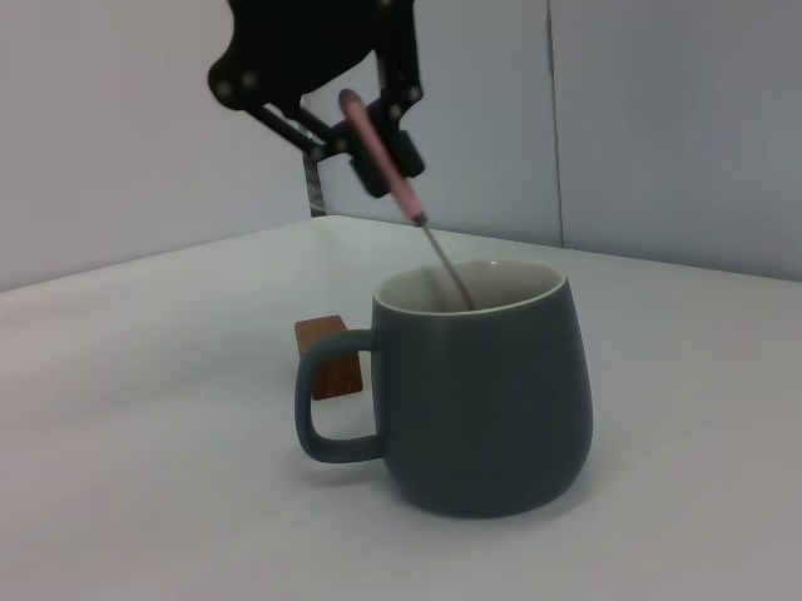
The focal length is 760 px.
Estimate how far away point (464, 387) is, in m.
0.281
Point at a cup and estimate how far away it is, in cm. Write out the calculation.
Location: (483, 410)
Endpoints: (295, 401), (588, 382)
Span in pixels = √((588 − 295)² + (401 − 382)²) = 294 px
True span ≈ 11.8 cm
Distance from the camera = focal length × true span ÷ span in pixels = 760 × 11.8 ÷ 294 = 30.5 cm
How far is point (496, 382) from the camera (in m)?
0.280
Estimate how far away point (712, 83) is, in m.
0.544
